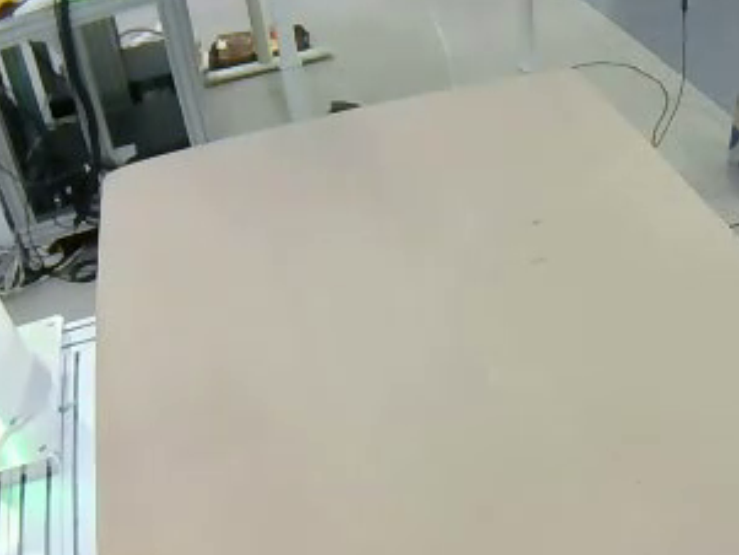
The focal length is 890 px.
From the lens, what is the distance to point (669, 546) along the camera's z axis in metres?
0.534

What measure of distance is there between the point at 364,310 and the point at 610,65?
2.698 m

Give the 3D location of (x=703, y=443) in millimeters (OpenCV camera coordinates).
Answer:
(242, 120, 599)

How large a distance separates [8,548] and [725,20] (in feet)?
11.315

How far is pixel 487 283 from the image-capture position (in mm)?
781

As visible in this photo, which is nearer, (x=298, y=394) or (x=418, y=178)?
(x=298, y=394)

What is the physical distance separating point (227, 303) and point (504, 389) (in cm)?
28.5

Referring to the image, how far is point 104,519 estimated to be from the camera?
632 millimetres

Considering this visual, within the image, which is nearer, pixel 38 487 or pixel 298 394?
pixel 298 394

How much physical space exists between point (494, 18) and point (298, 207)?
2.932 m

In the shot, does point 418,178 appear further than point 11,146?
No

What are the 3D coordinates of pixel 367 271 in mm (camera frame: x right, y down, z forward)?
(-3, -6, 820)

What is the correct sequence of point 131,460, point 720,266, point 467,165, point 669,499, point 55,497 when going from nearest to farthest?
point 669,499
point 131,460
point 720,266
point 55,497
point 467,165

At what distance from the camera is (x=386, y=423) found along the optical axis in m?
0.665

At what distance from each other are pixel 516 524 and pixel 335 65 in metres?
3.026

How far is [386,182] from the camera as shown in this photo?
0.943 meters

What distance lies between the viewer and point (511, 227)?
0.843 m

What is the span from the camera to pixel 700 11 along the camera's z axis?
3502 millimetres

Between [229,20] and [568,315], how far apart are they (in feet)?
11.269

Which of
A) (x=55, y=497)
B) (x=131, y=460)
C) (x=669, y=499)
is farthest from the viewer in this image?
(x=55, y=497)

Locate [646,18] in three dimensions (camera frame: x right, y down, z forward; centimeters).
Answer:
(114.3, -112.2, 350.0)

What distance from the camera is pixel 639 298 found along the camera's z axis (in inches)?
28.92

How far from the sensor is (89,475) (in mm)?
868
